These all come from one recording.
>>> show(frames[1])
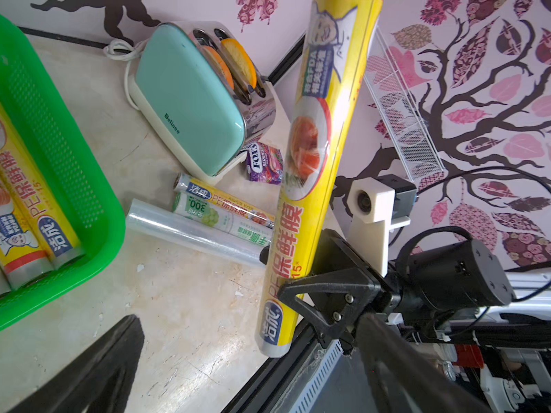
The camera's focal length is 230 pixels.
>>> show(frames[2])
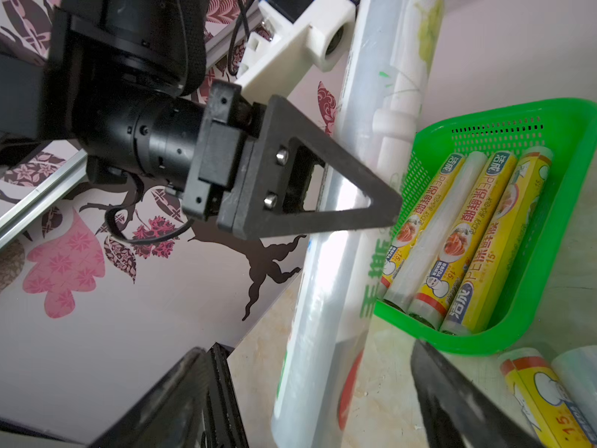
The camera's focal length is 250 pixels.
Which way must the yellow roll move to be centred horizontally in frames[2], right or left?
Left.
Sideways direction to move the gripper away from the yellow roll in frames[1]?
Right.
